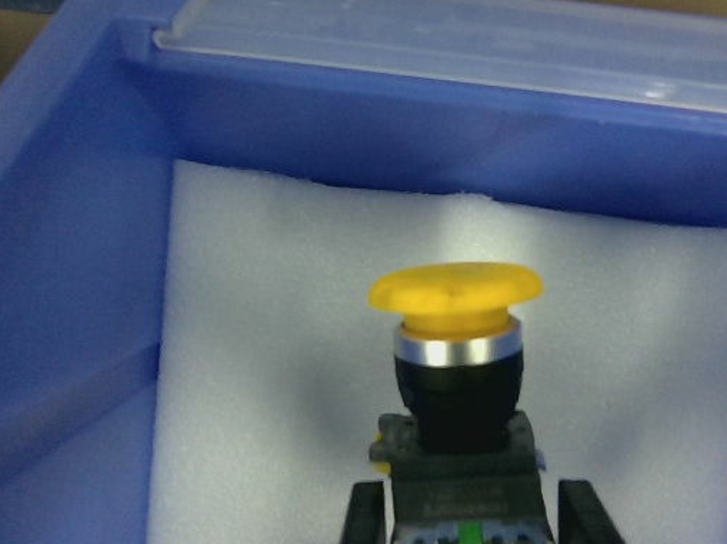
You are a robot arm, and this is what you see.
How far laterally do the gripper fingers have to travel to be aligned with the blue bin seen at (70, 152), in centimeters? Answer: left by 8.2 cm
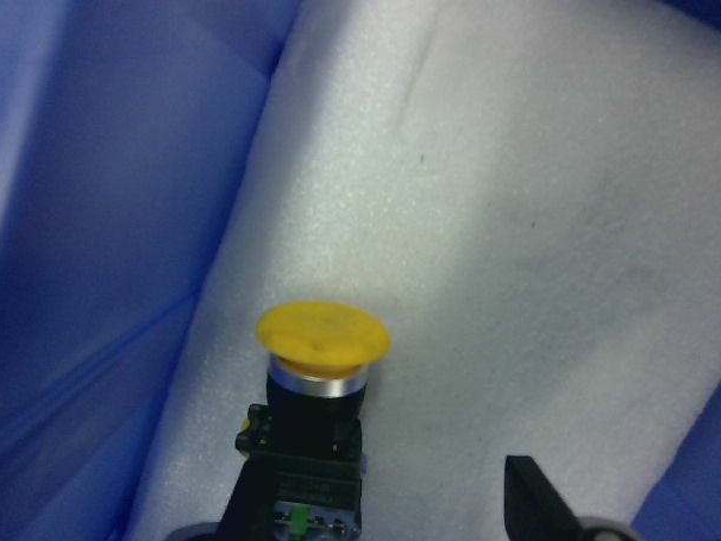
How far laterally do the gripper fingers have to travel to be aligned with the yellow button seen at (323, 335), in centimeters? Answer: left by 1.8 cm
